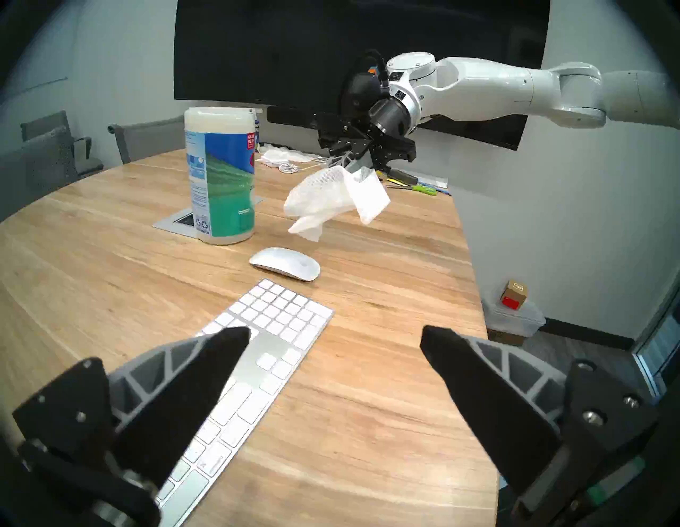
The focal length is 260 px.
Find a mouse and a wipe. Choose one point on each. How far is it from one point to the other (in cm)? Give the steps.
Mouse: pixel (286, 263), depth ≈ 39.3 cm
Wipe: pixel (335, 201), depth ≈ 28.9 cm
Gap in the image plane ≈ 10.4 cm
Depth gap = 39.3 - 28.9 = 10.4 cm
Total distance = √(gap in the image plane² + depth gap²) = √(10.4² + 10.4²) = 14.7 cm
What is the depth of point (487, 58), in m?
0.825
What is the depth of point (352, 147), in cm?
32.4
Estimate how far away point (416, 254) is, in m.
0.512
